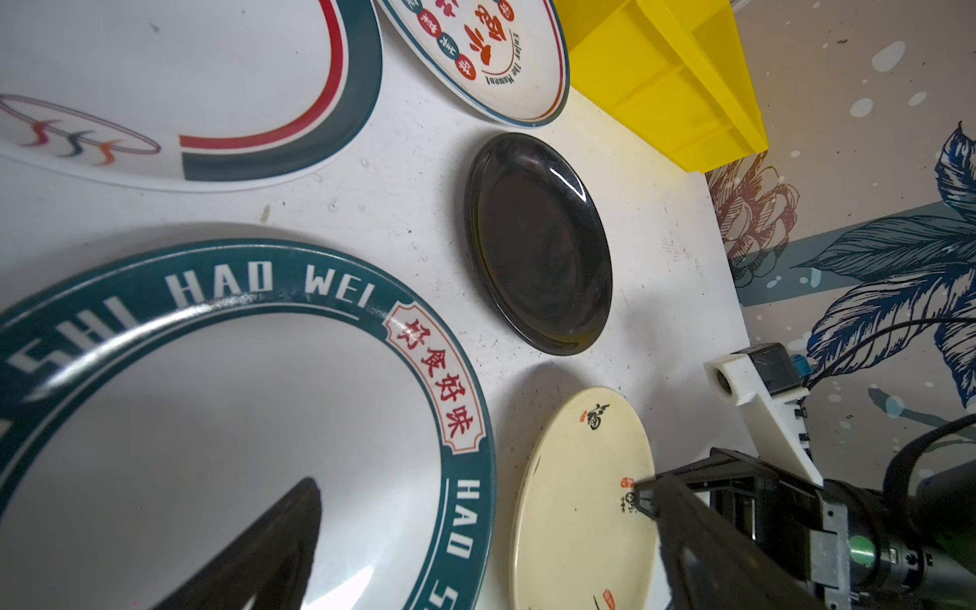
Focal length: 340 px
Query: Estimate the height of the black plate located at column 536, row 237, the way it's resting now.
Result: Approx. 18 millimeters
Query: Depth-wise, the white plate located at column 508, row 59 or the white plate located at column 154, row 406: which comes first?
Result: The white plate located at column 154, row 406
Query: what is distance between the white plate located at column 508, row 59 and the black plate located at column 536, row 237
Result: Approx. 141 millimeters
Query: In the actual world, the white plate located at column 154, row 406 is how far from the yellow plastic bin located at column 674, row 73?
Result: Approx. 430 millimeters
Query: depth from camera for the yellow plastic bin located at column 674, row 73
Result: Approx. 329 millimeters
